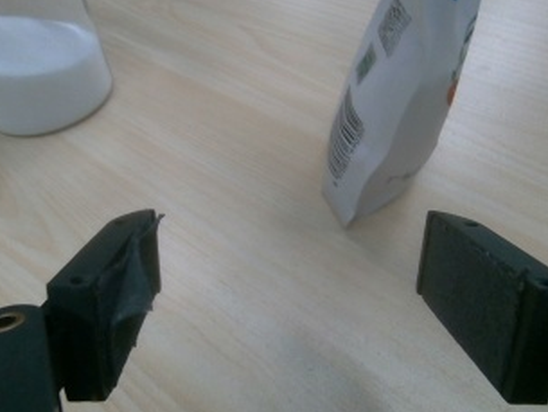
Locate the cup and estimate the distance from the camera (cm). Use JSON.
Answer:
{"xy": [26, 67], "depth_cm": 18.3}

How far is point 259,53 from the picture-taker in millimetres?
263

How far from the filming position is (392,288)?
16.0 cm

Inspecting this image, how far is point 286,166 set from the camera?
0.200 m

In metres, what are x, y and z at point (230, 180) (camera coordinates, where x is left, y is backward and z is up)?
(0.022, -0.194, 0.013)

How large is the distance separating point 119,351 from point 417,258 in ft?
0.436

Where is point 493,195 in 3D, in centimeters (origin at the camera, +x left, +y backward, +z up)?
(-10.4, -19.0, 0.5)

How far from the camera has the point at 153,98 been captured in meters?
0.234

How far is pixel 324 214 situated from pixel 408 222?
0.038m

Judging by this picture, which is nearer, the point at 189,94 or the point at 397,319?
the point at 397,319

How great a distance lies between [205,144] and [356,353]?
12.8 cm

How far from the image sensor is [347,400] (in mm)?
134

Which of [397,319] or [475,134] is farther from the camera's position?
[475,134]

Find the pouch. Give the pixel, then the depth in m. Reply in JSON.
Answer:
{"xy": [397, 99], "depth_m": 0.122}

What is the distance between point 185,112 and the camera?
0.225 m

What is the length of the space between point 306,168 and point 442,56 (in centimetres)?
9.7

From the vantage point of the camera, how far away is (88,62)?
206 mm

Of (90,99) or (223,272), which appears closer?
(223,272)

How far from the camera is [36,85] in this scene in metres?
0.191
